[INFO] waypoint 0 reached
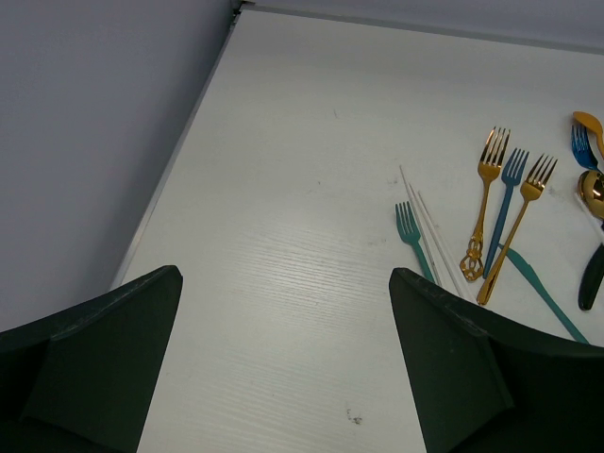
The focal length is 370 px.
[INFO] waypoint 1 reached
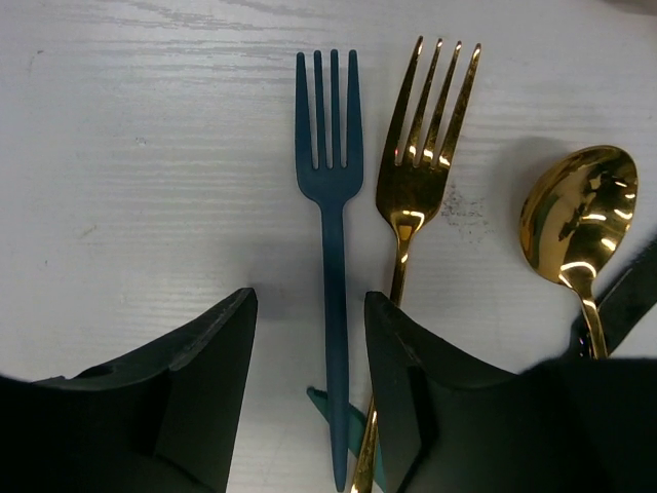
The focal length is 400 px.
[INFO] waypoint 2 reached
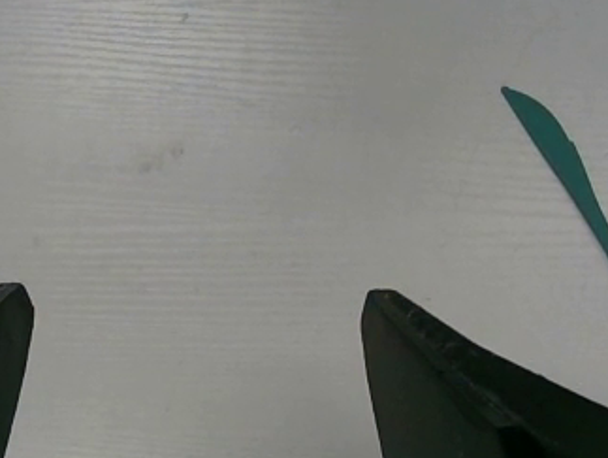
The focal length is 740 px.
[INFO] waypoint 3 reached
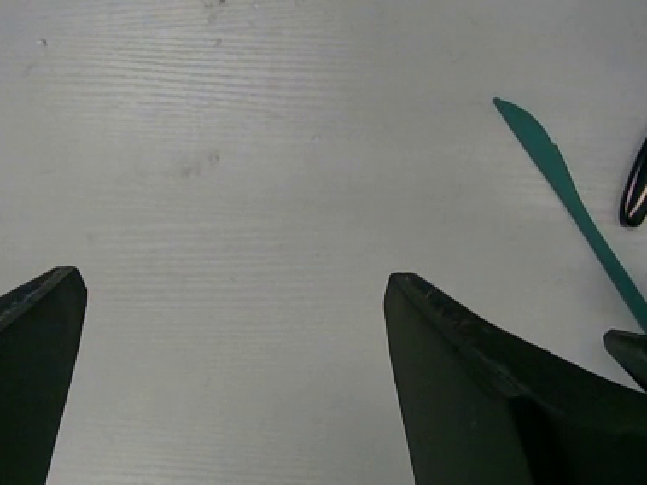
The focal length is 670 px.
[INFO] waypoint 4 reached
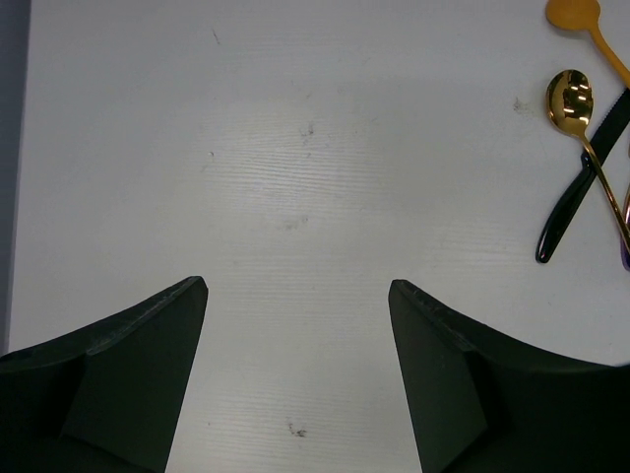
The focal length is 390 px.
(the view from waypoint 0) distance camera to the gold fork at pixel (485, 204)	0.438 metres
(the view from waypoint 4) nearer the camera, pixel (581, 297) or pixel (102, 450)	Pixel (102, 450)
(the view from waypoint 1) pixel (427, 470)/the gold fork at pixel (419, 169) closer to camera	Pixel (427, 470)
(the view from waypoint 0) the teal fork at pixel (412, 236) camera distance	0.427 metres
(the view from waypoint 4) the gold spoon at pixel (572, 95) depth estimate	0.323 metres
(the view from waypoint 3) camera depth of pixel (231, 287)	0.341 metres
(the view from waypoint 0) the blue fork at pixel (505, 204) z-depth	0.437 metres
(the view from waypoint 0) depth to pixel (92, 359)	0.087 metres
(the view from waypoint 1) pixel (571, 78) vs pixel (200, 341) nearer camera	Pixel (200, 341)
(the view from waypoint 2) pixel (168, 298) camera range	0.328 metres
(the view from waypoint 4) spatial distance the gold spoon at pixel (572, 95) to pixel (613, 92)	0.053 metres
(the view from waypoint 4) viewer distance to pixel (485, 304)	0.338 metres
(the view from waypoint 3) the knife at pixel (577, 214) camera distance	0.349 metres
